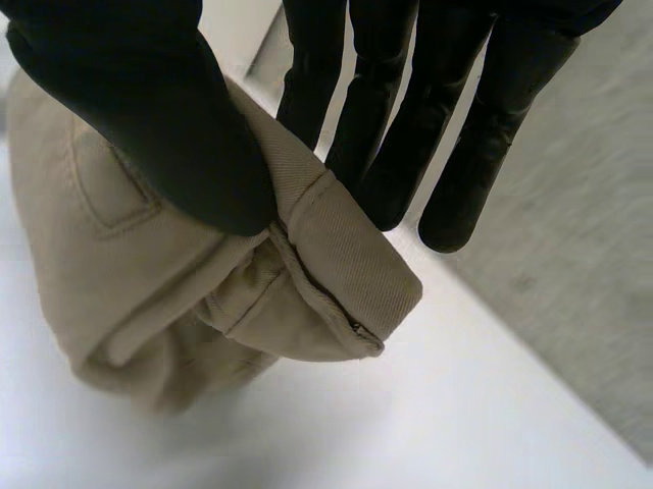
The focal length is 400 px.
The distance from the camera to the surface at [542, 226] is 61.7 centimeters.
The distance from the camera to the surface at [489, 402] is 43.1 centimeters.
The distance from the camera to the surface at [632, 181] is 54.9 centimeters.
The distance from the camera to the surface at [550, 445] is 44.0 centimeters.
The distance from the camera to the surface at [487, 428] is 39.4 centimeters.
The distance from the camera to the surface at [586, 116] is 57.9 centimeters.
